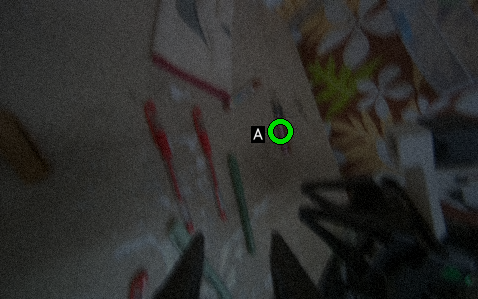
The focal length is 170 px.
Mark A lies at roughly 37.7cm from the camera.
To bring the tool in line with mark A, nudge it right.
